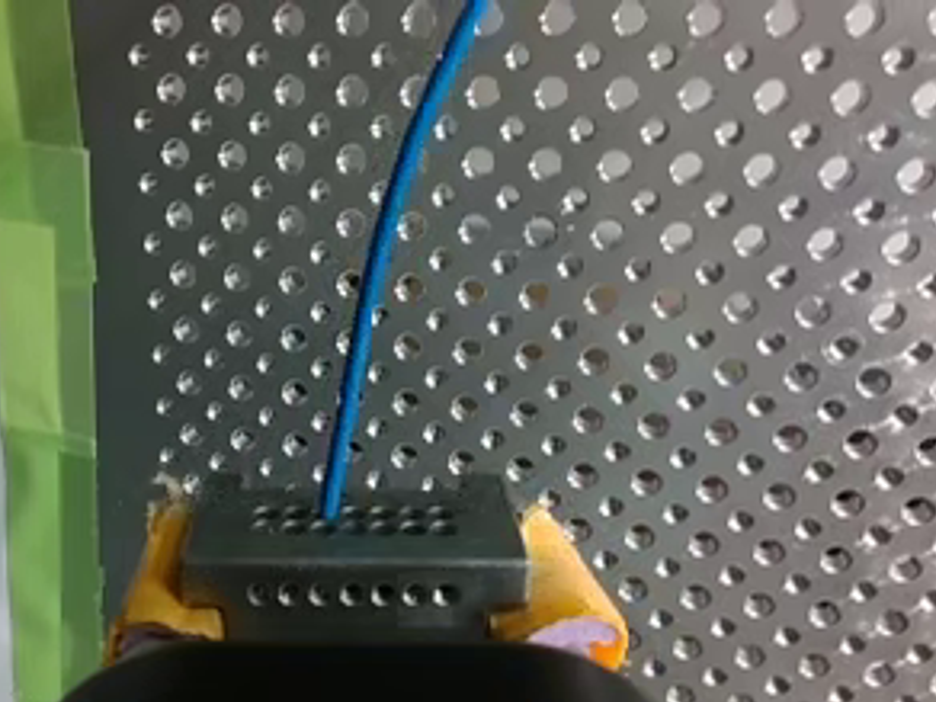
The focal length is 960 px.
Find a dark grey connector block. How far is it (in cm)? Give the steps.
Position in the image: (354, 533)
Edge pixels: (184, 557), (524, 557)
Size in the image = 524 − 184 = 340 px
Physical size ≈ 4.4 cm
Depth = focal length × physical size ÷ size in the image = 960 × 4.4 ÷ 340 = 12.4 cm
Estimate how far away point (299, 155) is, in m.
0.312
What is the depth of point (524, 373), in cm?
31.5
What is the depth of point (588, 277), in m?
0.299
